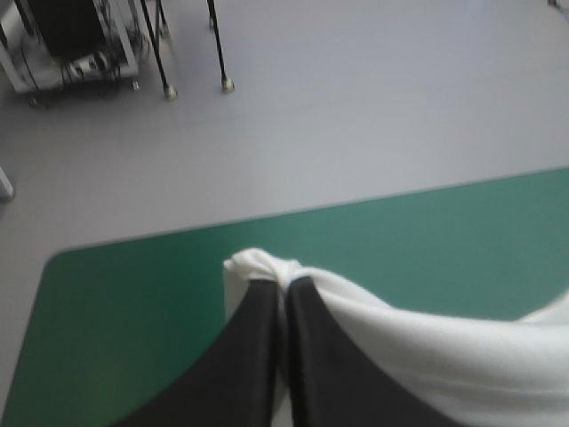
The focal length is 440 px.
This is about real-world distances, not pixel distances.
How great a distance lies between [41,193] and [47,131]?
25.08 inches

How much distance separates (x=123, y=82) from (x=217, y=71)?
0.712 meters

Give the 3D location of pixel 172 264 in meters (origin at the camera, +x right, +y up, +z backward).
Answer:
(-0.180, -0.121, -0.730)

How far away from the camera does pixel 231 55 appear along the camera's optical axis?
134.39 inches

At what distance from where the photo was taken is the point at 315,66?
3.197 meters

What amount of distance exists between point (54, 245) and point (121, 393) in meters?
1.741

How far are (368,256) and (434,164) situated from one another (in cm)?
178.2

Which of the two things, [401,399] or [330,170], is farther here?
[330,170]

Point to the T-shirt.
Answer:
(267,267)

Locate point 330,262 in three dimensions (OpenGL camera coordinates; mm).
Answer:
(79, -114, -700)

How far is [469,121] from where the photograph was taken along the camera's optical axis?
2570mm

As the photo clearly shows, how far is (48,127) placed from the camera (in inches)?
112.79

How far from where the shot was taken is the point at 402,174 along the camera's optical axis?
2.290 meters

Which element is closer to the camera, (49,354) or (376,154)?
(49,354)

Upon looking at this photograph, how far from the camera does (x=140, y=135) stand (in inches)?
108.10

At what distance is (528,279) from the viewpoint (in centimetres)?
65.0

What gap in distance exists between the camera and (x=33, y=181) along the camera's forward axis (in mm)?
2468

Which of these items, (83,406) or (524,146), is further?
(524,146)
